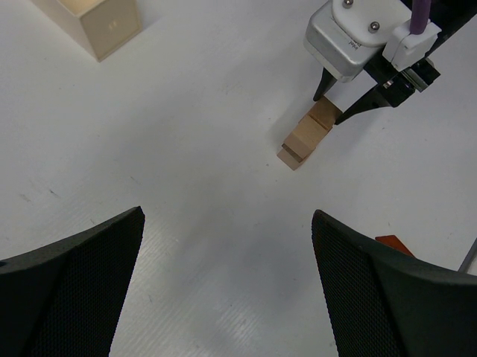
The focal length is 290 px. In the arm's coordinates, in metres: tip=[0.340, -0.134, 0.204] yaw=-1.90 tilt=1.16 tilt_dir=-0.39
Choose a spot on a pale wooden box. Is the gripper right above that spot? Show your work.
Pale wooden box: at (101, 25)
Going straight down, the gripper lands at: (208, 240)
Error right in the image: about -0.132 m
Error up in the image: about 0.231 m
Image right, in the arm's axes = (cos(yaw), sin(yaw)) = (cos(-1.90), sin(-1.90)) = (-0.323, -0.946)
Image up, in the arm's axes = (-sin(yaw), cos(yaw)) = (0.946, -0.323)
Move = error right * image right + error up * image up = -0.132 * (-0.323, -0.946) + 0.231 * (0.946, -0.323) = (0.261, 0.050) m
Goal = tip + move = (0.340, -0.134) + (0.261, 0.050) = (0.601, -0.084) m
Distance to move = sqrt(0.261^2 + 0.050^2) = 0.266 m
Lined up (within 0.02 m)? 0.266 >= 0.02, so no
